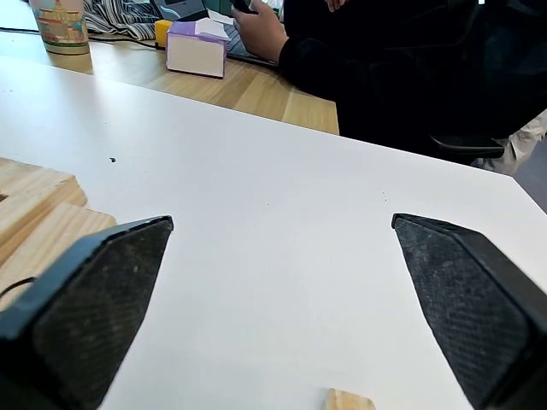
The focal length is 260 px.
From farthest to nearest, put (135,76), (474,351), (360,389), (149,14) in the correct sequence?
(149,14) → (135,76) → (360,389) → (474,351)

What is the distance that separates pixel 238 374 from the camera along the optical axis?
141 millimetres

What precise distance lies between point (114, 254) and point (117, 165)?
0.217m

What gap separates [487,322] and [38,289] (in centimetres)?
9.5

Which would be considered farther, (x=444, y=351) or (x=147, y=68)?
(x=147, y=68)

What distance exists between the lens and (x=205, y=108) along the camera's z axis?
1.215ft

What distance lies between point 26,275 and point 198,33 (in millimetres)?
477

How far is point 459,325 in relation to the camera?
0.066 metres

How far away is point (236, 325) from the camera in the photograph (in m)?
0.160

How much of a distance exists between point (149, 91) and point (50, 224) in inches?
10.71

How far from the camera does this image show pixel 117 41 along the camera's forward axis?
54.1cm

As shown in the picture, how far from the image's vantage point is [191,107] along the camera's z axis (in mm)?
366

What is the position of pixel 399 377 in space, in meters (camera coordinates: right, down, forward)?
(0.073, 0.098, 0.157)

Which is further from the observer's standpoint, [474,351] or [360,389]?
[360,389]

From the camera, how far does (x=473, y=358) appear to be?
6.1 cm

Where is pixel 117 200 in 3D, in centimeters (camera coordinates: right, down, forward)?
(-13.0, -1.2, 21.1)

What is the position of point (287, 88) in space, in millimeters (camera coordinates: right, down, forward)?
(20, -267, 546)

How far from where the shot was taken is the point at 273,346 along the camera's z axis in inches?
6.09

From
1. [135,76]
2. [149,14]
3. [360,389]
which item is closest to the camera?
[360,389]

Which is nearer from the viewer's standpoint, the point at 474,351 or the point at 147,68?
the point at 474,351

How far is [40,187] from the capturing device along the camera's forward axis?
0.578ft

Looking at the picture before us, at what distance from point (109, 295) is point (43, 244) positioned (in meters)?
0.141

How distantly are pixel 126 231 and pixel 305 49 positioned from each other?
0.581 meters
